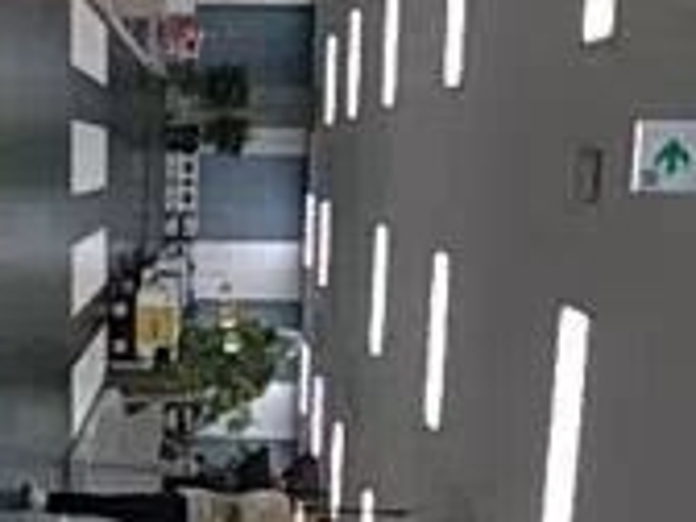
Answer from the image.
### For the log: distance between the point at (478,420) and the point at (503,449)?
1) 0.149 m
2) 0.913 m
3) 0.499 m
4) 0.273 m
3)

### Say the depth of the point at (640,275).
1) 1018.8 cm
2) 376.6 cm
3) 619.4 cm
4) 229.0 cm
2)

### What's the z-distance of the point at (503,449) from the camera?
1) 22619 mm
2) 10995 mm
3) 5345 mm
3)

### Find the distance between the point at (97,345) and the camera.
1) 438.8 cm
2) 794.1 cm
2)

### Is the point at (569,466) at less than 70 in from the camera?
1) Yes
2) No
2)

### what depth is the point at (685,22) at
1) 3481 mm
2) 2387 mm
1)

